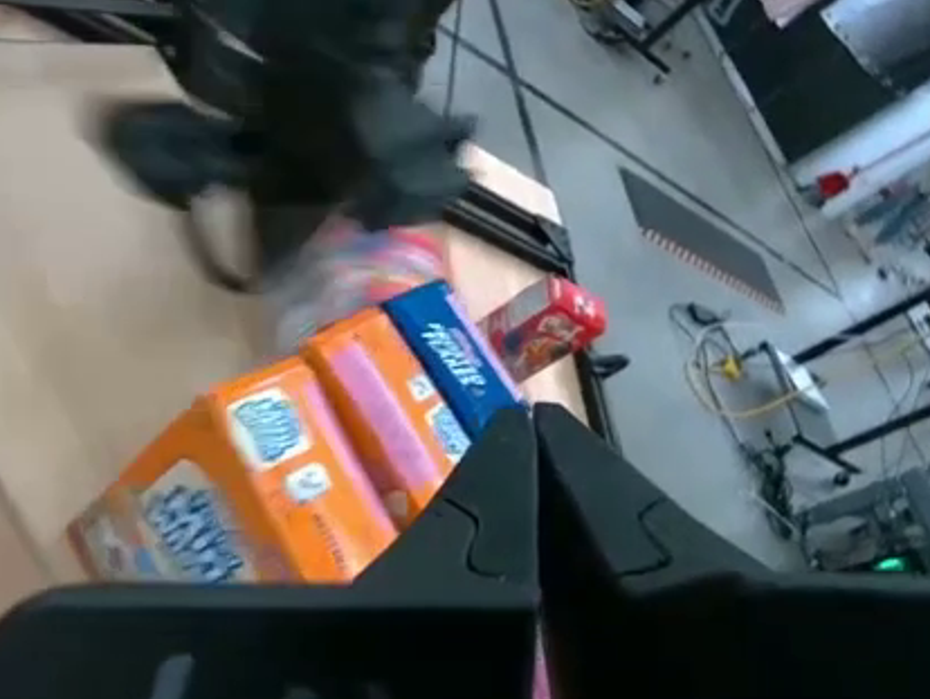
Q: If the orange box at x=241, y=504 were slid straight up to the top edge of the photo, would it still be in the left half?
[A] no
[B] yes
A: [B] yes
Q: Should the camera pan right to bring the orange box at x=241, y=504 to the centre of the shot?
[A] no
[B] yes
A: [A] no
